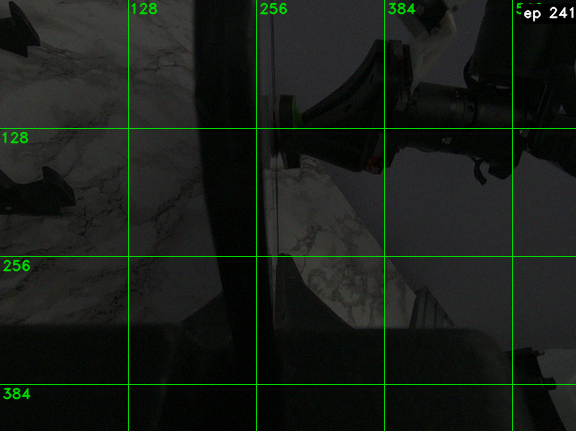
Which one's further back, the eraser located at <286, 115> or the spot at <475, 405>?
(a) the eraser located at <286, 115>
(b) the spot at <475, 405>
(a) the eraser located at <286, 115>
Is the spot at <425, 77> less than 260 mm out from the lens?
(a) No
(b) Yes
(a) No
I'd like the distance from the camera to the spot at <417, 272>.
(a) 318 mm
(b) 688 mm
(b) 688 mm
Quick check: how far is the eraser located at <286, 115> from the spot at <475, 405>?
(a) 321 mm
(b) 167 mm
(a) 321 mm
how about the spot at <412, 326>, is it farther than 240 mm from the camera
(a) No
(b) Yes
(b) Yes
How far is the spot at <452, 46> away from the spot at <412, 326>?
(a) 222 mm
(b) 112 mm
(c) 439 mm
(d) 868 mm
(c) 439 mm
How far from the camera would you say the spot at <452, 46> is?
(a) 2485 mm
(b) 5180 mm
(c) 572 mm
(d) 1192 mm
(c) 572 mm
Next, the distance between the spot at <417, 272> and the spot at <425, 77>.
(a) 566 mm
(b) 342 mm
(b) 342 mm
